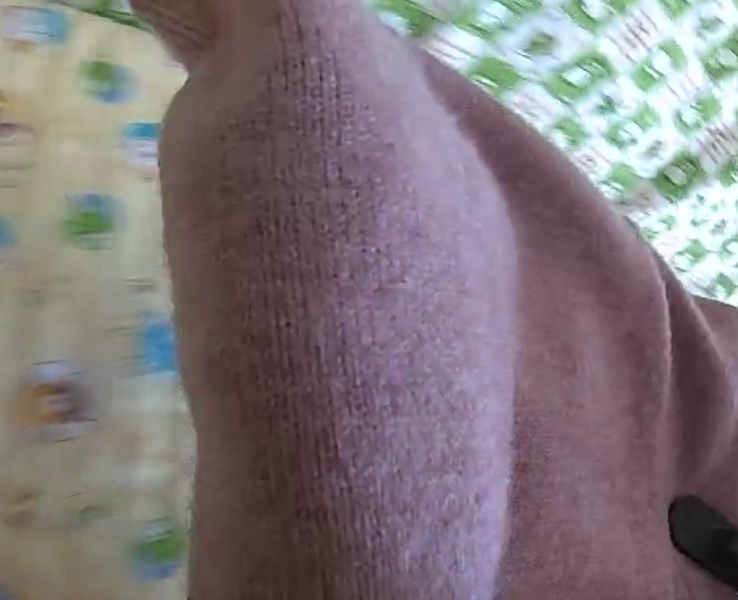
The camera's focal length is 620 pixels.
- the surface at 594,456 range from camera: 5.7 inches
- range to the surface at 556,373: 5.6 inches
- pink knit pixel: 353,376
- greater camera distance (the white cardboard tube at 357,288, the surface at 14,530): not in view
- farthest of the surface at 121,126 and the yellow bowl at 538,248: not in view
